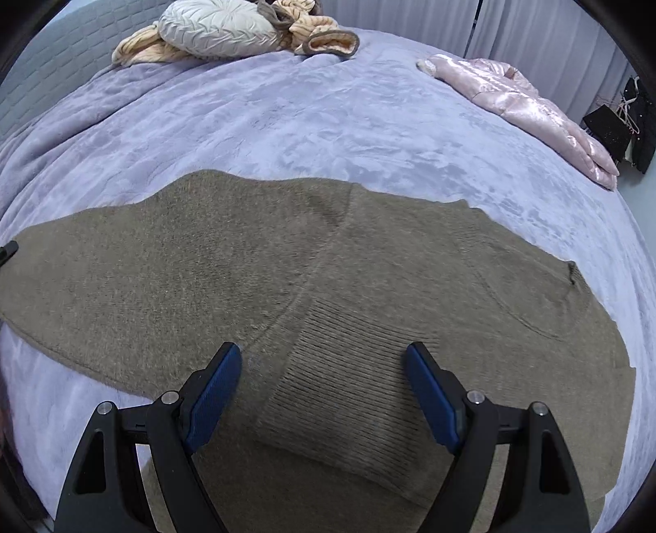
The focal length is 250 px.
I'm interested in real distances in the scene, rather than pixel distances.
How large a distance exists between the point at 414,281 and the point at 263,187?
0.391ft

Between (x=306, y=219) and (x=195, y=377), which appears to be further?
(x=306, y=219)

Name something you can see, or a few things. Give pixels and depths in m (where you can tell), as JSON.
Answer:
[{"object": "tan knit garment", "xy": [324, 39]}, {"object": "lilac blanket", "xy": [328, 122], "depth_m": 0.230}, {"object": "round pleated cushion", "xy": [217, 29]}, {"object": "shiny pink jacket", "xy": [525, 106]}, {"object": "olive-brown knit sweater", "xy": [287, 254], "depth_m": 0.144}]

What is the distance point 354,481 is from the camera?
90 mm

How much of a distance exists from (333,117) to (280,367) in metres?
0.254

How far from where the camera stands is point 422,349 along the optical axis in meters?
0.104

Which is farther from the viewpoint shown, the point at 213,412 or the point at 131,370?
the point at 131,370

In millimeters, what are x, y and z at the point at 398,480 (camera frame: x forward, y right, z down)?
(89, 37, 96)

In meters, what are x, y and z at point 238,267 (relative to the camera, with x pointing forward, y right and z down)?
(0.133, -0.045, -0.007)

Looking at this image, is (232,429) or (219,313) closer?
(232,429)

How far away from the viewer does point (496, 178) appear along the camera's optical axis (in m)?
0.208

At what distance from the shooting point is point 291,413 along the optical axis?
104 mm

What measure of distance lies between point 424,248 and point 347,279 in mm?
59

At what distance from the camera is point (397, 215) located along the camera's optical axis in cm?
16.7

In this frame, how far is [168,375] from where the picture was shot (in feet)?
0.341

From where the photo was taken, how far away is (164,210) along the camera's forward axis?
0.473ft

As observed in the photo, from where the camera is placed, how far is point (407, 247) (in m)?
0.154

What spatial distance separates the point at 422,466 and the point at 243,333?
113 mm
